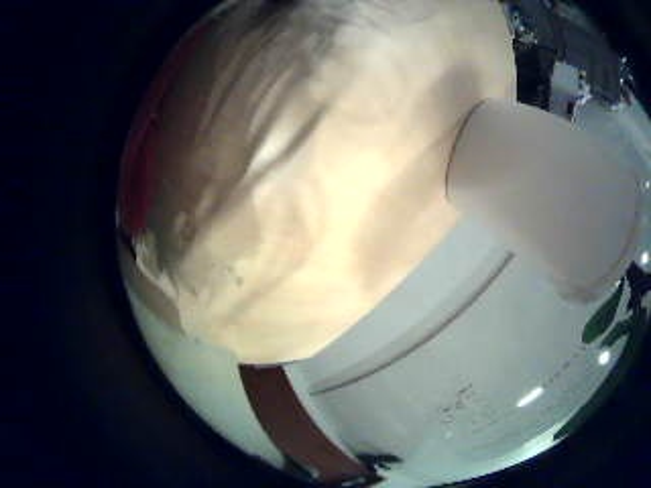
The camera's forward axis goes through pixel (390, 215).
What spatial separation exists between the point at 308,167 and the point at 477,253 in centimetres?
71.3

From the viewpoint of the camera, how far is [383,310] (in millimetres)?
732

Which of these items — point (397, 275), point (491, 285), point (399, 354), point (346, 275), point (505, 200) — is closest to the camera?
point (505, 200)

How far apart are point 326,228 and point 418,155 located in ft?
0.32

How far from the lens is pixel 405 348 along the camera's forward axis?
61.1cm

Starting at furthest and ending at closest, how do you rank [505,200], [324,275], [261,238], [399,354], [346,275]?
[399,354] > [346,275] > [324,275] > [505,200] > [261,238]

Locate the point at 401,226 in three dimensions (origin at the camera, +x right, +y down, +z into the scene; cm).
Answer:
(1.3, 1.4, 17.4)

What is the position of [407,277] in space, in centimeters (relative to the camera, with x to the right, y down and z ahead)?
(8.6, 31.4, 72.8)

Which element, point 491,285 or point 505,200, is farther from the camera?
point 491,285

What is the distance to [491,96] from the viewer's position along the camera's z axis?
0.438 feet

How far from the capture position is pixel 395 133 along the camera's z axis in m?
0.10

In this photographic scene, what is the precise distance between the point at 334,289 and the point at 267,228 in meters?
0.12

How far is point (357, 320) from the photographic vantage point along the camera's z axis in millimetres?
289

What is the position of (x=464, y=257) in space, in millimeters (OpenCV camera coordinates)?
(334, 191, 634)

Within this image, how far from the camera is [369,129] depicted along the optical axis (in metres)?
0.09

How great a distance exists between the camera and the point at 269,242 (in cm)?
8.9

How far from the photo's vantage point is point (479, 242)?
24.50 inches

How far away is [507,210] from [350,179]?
13.3 cm

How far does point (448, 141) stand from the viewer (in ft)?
0.45

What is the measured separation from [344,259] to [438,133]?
0.493 feet

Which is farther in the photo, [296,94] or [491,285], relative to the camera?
[491,285]

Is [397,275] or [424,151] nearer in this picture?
[424,151]

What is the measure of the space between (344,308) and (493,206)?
0.25 m
